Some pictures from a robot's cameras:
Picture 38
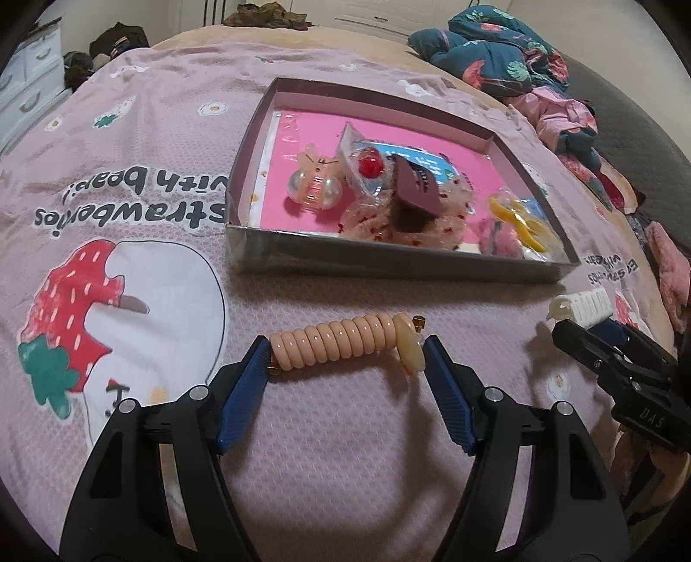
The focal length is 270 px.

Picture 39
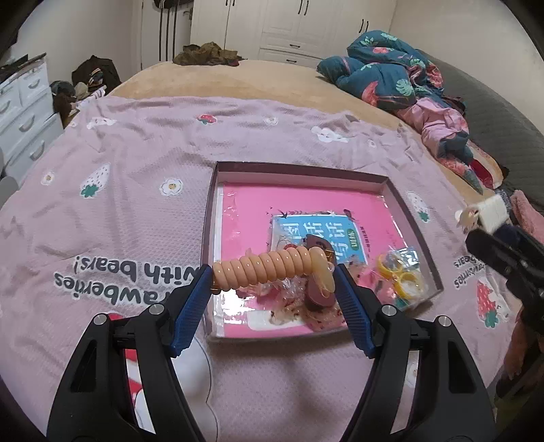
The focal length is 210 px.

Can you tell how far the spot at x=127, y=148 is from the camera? approx. 12.2 inches
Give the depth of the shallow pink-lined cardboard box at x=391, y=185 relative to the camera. approx. 13.2 inches
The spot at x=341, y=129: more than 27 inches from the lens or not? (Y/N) N
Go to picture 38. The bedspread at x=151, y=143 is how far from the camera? approx. 6.7 inches
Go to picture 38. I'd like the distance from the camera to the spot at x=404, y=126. approx. 11.4 inches
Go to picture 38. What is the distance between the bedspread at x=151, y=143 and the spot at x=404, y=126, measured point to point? approx. 11.2 inches
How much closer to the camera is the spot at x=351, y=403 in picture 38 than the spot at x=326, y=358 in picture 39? 2.3 inches
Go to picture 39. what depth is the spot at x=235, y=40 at approx. 66.8 inches
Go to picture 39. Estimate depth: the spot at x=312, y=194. approx. 12.8 inches
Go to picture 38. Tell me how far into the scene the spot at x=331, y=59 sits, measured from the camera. approx. 15.3 inches
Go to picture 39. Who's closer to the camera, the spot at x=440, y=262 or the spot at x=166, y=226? the spot at x=166, y=226
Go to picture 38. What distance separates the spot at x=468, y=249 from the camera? approx. 7.8 inches
